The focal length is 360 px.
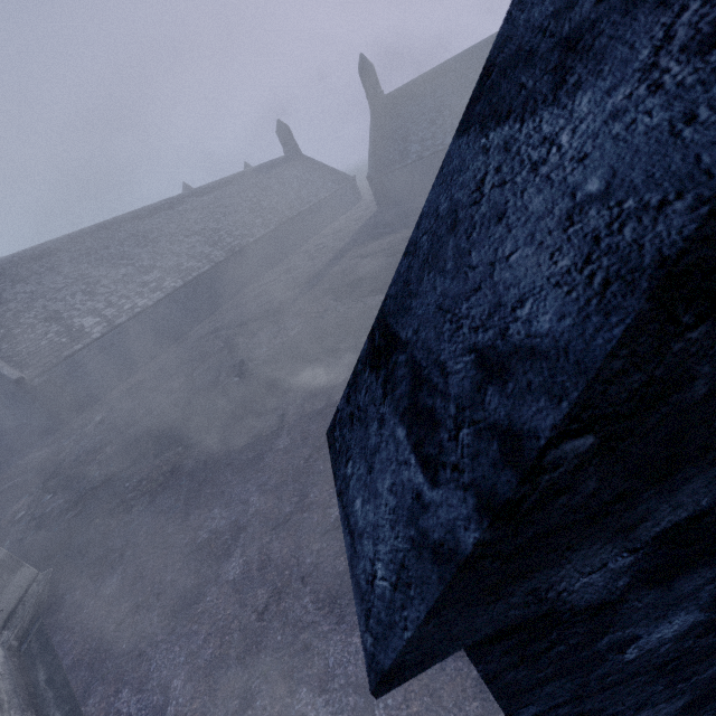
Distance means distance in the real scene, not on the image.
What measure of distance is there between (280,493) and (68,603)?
17.3 ft

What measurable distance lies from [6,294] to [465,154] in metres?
29.6

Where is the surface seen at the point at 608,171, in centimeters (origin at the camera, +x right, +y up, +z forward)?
(29, 22, 42)

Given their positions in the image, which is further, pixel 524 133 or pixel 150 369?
pixel 150 369

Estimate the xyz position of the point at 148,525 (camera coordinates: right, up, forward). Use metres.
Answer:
(-5.37, -4.28, 9.17)

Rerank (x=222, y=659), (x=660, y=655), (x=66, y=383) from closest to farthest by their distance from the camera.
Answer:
(x=660, y=655)
(x=222, y=659)
(x=66, y=383)

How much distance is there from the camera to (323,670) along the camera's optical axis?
4.92 meters

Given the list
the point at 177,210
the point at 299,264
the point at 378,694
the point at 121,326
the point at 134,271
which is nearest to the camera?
the point at 378,694

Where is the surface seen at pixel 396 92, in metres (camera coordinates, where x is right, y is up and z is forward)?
(3.88, 26.70, 35.97)

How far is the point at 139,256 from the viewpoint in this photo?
1052 inches

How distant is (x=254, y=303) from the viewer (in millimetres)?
24781

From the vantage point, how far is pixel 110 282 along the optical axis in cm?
2423

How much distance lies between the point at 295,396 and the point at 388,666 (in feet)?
36.9

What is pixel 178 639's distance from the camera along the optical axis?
620 centimetres

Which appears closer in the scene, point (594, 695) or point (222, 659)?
point (594, 695)

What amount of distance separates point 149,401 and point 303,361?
8792 millimetres

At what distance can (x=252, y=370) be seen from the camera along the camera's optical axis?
14891 mm

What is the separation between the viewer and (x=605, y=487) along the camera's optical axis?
484 mm

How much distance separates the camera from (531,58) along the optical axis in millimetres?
634

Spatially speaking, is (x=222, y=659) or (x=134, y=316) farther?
(x=134, y=316)

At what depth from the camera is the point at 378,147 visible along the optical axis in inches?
1417

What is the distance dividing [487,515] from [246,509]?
28.9 feet

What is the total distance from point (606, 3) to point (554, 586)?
870 millimetres
